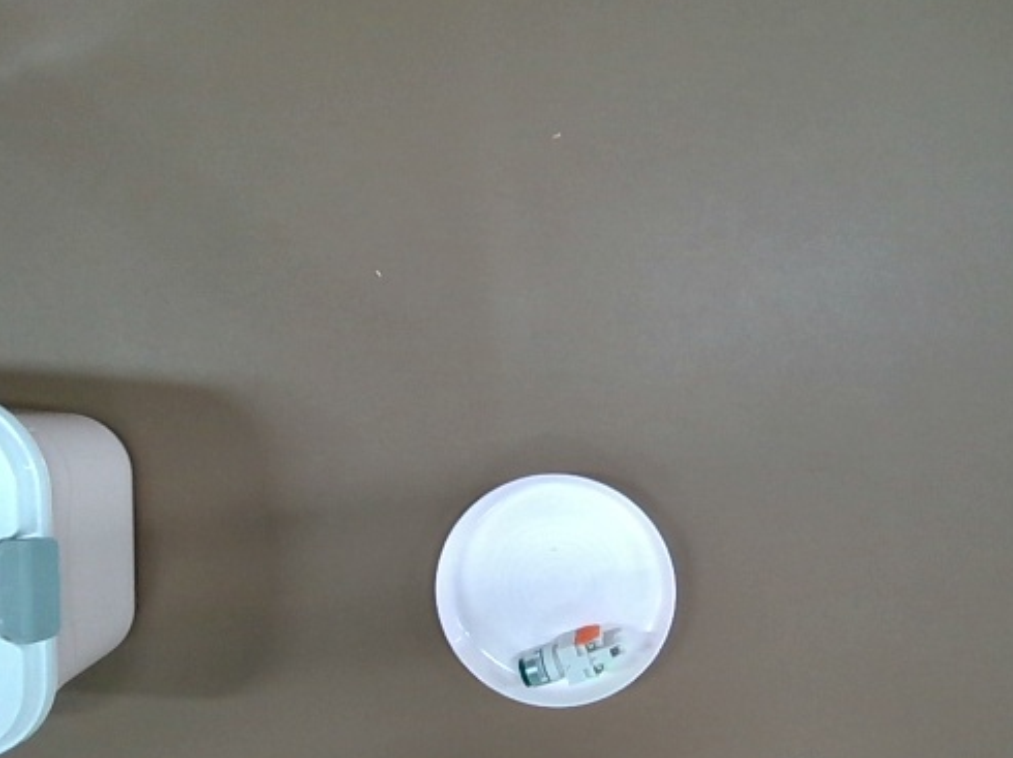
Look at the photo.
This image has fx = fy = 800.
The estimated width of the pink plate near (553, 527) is 18.2 cm.
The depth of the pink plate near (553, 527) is 61.3 cm.
